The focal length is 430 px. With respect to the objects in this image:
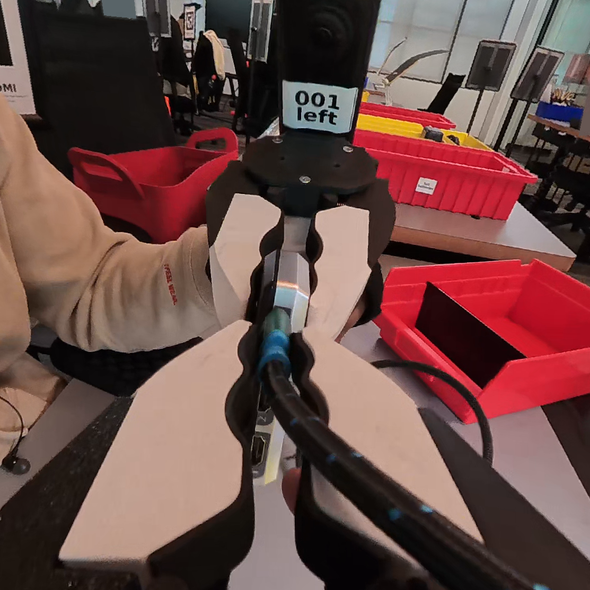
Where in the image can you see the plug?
(275, 341)

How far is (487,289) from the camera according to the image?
26.98 inches

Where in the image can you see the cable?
[405, 498]

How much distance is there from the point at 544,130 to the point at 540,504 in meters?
4.047

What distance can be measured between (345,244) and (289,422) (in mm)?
131

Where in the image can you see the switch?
(261,449)

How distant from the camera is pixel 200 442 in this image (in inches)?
3.12

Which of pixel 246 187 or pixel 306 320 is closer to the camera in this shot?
pixel 306 320

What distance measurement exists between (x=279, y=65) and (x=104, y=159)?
0.746 metres

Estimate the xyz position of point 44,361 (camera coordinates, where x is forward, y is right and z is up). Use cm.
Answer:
(49.2, -30.0, -8.2)

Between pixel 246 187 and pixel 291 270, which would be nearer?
pixel 291 270

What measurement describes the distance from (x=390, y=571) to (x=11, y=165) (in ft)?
1.442

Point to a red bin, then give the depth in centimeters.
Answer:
(570, 377), 51.3 centimeters

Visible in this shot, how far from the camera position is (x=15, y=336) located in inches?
15.30

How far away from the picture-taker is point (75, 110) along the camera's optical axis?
1091 millimetres

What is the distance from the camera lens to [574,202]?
3855mm

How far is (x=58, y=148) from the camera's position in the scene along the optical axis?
41.28 inches

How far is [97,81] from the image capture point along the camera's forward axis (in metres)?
1.150

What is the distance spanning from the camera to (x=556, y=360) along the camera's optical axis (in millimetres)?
460

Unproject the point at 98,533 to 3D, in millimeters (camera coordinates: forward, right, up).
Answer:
(60, -31, -37)
